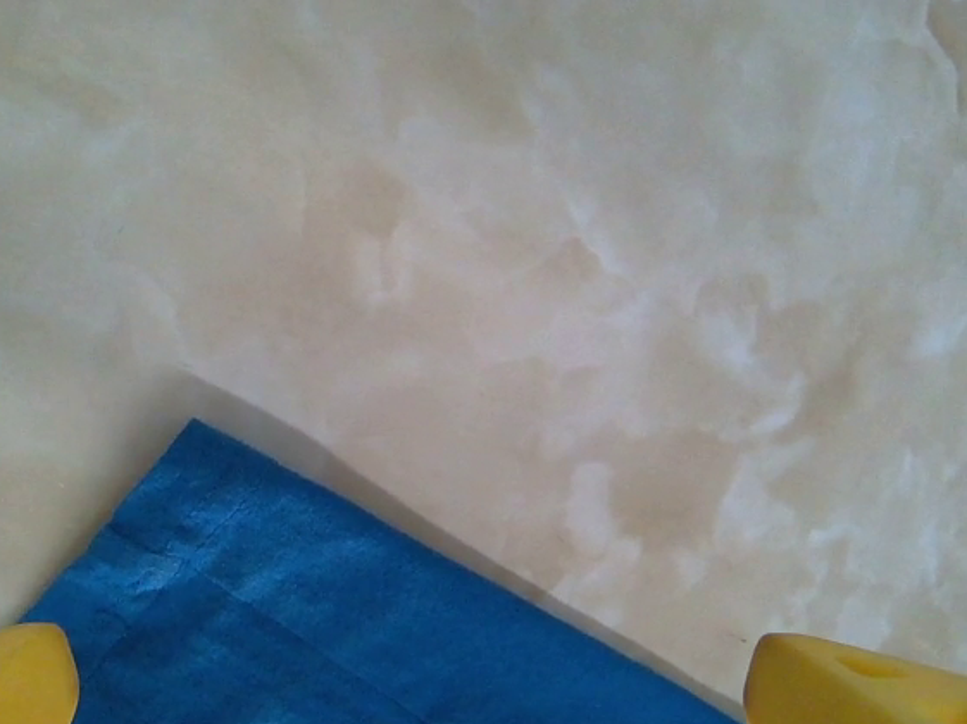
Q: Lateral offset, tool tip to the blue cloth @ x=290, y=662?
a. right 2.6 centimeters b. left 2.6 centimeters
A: b. left 2.6 centimeters
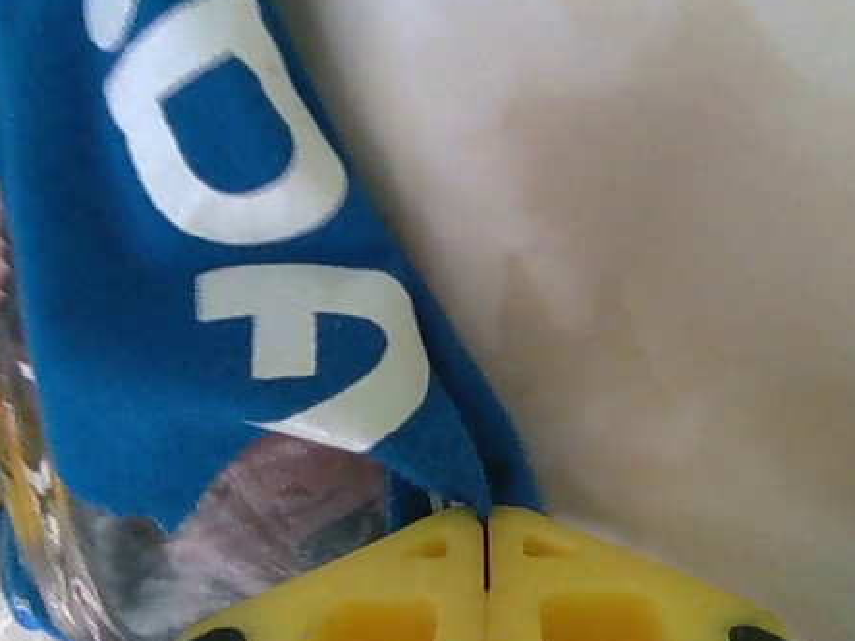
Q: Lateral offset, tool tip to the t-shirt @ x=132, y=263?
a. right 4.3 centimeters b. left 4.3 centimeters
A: b. left 4.3 centimeters
